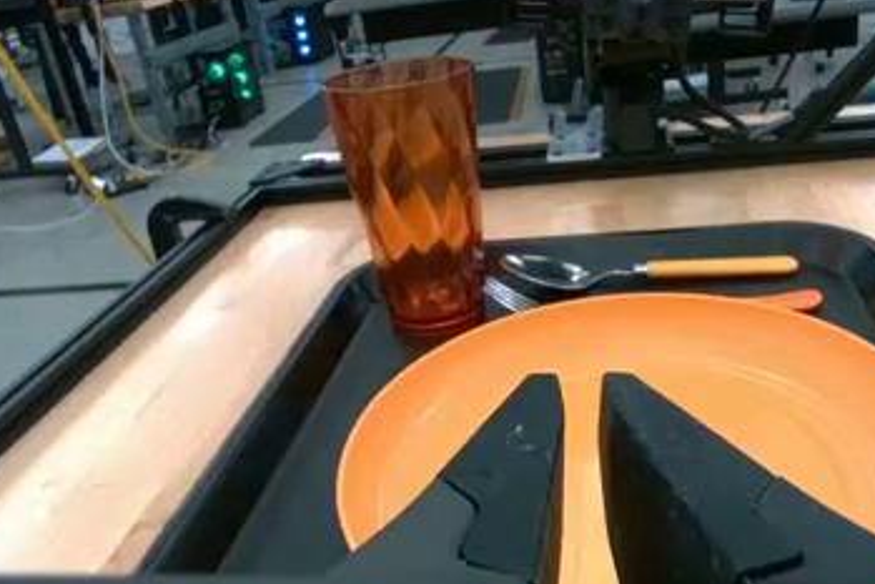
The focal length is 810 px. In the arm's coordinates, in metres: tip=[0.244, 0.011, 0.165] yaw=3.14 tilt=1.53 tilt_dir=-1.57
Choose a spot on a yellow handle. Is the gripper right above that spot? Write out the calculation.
Yellow handle: pixel (775, 264)
Where the gripper would land: below the picture
Error right in the picture ≈ 0.138 m
Error up in the picture ≈ 0.389 m
Picture right, in the arm's axes = (cos(yaw), sin(yaw)) = (cos(3.14), sin(3.14)) = (-1.000, 0.002)
Picture up, in the arm's axes = (-sin(yaw), cos(yaw)) = (-0.002, -1.000)
Move = error right × picture right + error up × picture up = 0.138 × (-1.000, 0.002) + 0.389 × (-0.002, -1.000) = (-0.139, -0.389) m
New position = tip + move = (0.244, 0.011) + (-0.139, -0.389) = (0.105, -0.378) m
Distance to move = √((-0.139)² + (-0.389)²) = 0.413 m
Lined up (within 0.02 m)? 0.413 ≥ 0.02, so no
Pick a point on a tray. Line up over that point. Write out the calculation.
Tray: pixel (251, 525)
Where the gripper would land: below the picture
Error right in the picture ≈ -0.152 m
Error up in the picture ≈ 0.204 m
Picture right, in the arm's axes = (cos(yaw), sin(yaw)) = (cos(3.14), sin(3.14)) = (-1.000, 0.002)
Picture up, in the arm's axes = (-sin(yaw), cos(yaw)) = (-0.002, -1.000)
Move = error right × picture right + error up × picture up = -0.152 × (-1.000, 0.002) + 0.204 × (-0.002, -1.000) = (0.152, -0.204) m
New position = tip + move = (0.244, 0.011) + (0.152, -0.204) = (0.396, -0.193) m
Distance to move = √(0.152² + (-0.204)²) = 0.254 m
Already lined up (within 0.02 m)? 0.254 ≥ 0.02, so no
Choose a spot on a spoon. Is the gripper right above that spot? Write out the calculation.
Spoon: pixel (552, 274)
Where the gripper would land: below the picture
Error right in the picture ≈ -0.004 m
Error up in the picture ≈ 0.405 m
Picture right, in the arm's axes = (cos(yaw), sin(yaw)) = (cos(3.14), sin(3.14)) = (-1.000, 0.002)
Picture up, in the arm's axes = (-sin(yaw), cos(yaw)) = (-0.002, -1.000)
Move = error right × picture right + error up × picture up = -0.004 × (-1.000, 0.002) + 0.405 × (-0.002, -1.000) = (0.003, -0.405) m
New position = tip + move = (0.244, 0.011) + (0.003, -0.405) = (0.247, -0.394) m
Distance to move = √(0.003² + (-0.405)²) = 0.405 m
Lined up (within 0.02 m)? 0.405 ≥ 0.02, so no
